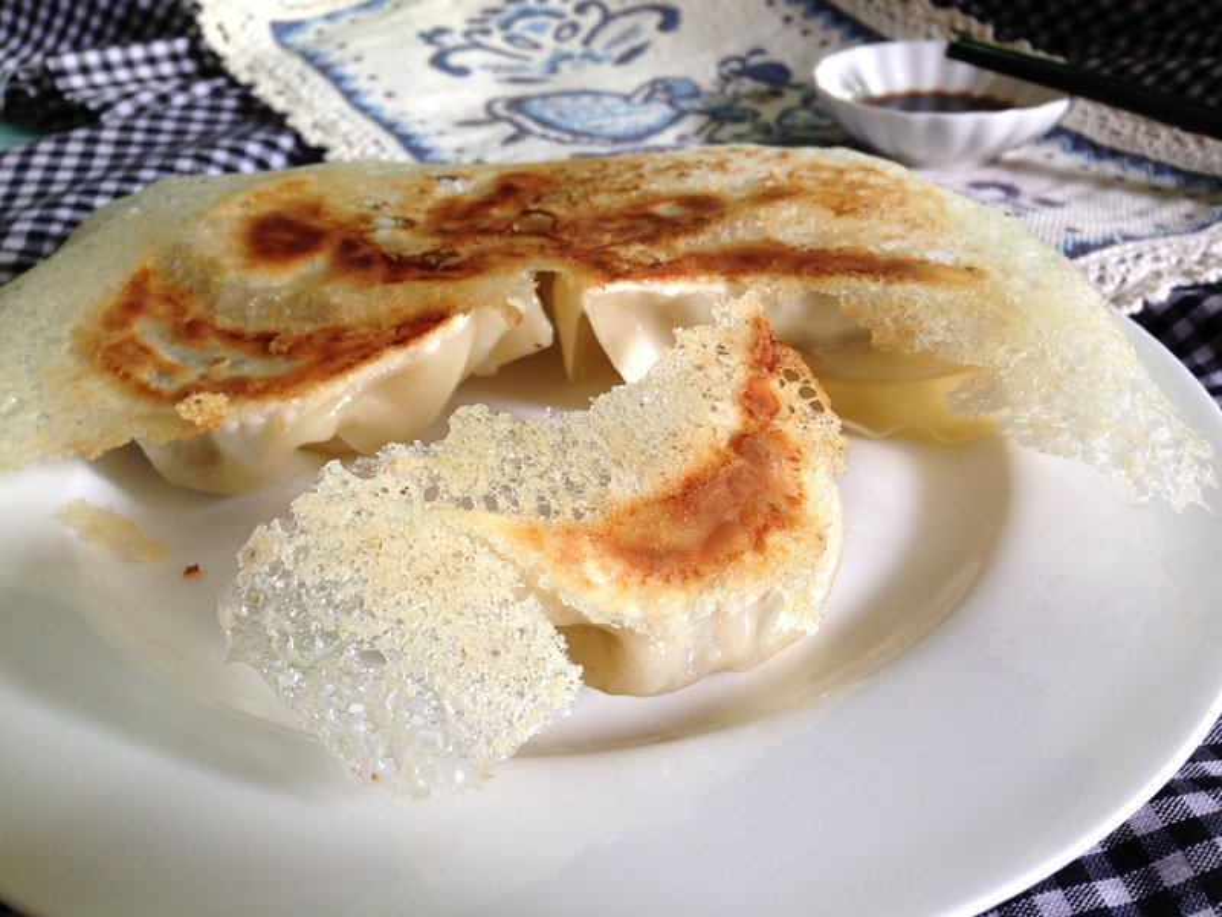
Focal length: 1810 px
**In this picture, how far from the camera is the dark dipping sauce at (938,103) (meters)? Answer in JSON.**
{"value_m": 0.61}

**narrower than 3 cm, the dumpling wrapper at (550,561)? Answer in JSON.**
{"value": false}

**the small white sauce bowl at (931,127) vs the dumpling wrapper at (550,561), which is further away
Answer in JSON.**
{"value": "small white sauce bowl"}

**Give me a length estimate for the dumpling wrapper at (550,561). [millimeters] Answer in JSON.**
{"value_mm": 130}

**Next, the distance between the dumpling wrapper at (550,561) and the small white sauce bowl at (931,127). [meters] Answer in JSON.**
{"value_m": 0.26}

